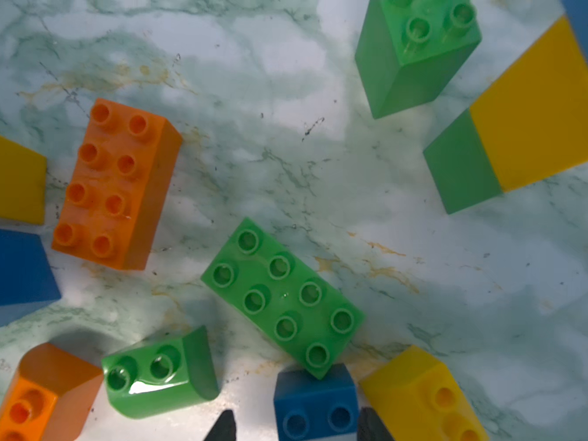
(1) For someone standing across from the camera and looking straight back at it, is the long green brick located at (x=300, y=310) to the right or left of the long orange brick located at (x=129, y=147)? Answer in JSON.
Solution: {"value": "left"}
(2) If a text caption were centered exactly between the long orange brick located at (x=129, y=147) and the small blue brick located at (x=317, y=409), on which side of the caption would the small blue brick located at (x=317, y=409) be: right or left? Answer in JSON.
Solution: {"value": "right"}
